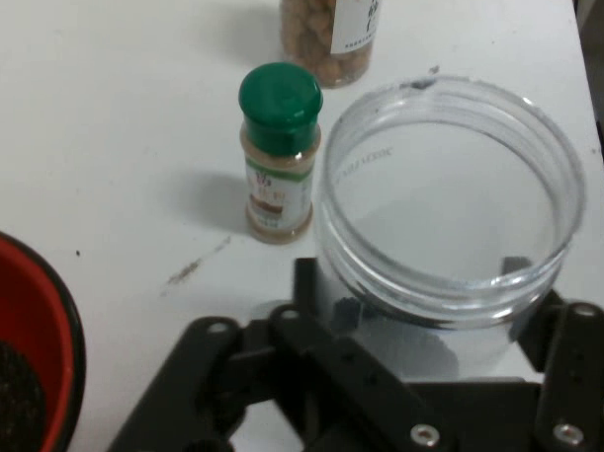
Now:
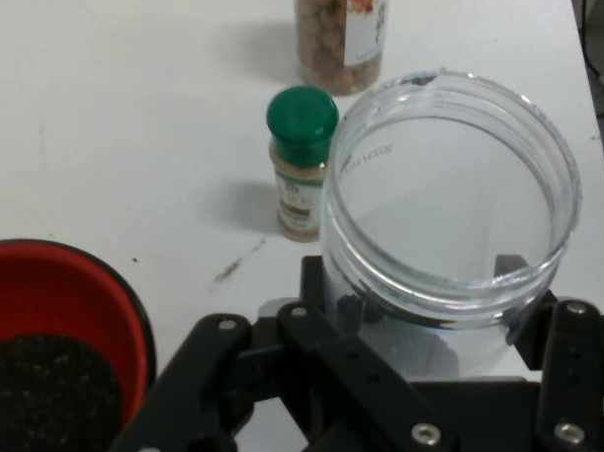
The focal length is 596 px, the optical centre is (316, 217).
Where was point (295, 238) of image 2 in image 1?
[263, 239]
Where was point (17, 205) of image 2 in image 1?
out of view
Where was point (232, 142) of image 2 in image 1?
[201, 129]
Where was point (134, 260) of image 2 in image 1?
[77, 253]
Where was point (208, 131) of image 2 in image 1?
[174, 116]
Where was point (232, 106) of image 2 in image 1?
[204, 90]
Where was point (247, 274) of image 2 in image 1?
[207, 277]
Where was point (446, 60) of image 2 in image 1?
[441, 60]
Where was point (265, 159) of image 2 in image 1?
[236, 147]
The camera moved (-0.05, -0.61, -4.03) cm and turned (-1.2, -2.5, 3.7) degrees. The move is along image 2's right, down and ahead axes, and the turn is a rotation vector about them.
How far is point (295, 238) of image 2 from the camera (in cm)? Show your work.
Match in image 1: (263, 239)
Lens distortion: small
With the camera's turn undone = (263, 239) rotated by (1.2, 2.5, -3.7) degrees = (290, 229)
Disparity in y = 229 - 238 = -9 px, too small to triangulate
Depth ≈ 36.9 cm
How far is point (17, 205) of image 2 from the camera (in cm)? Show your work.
Match in image 1: out of view, so can't triangulate
Depth ≈ 39.0 cm
